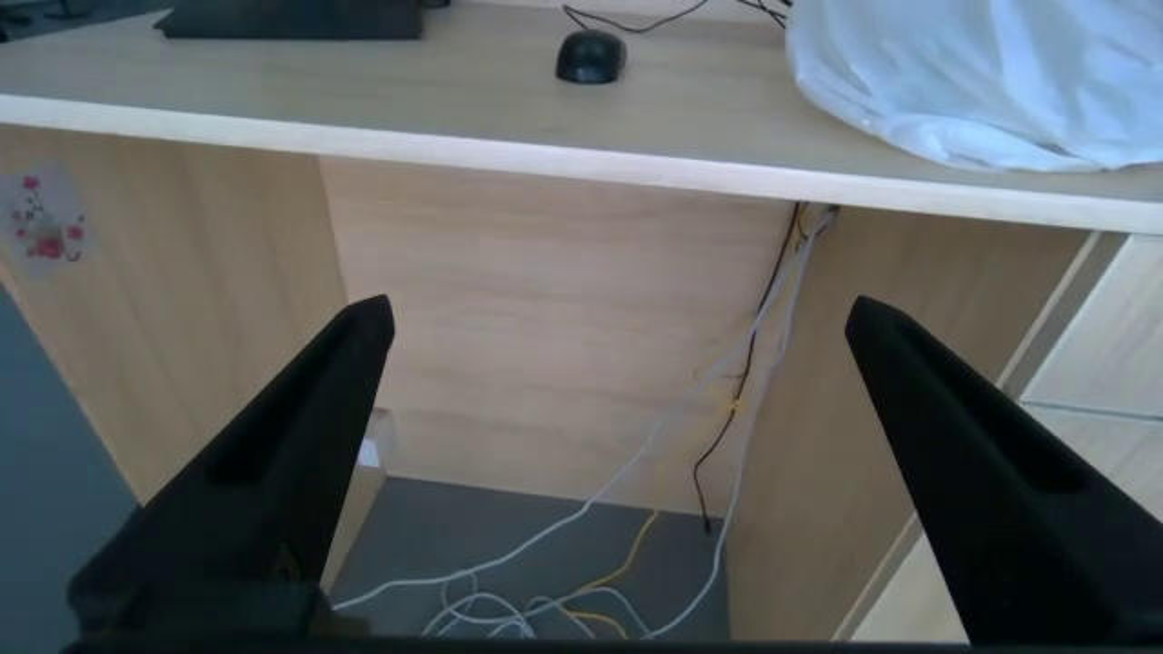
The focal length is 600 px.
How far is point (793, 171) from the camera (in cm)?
33.4
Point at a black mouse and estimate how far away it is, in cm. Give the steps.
Location: (591, 57)
Endpoints: (558, 56), (626, 56)
Span in pixels = 626 − 558 = 68 px
True span ≈ 5.3 cm
Distance = focal length × true span ÷ span in pixels = 600 × 5.3 ÷ 68 = 46.8 cm
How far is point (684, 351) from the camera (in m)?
0.966
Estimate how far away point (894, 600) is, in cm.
56.8
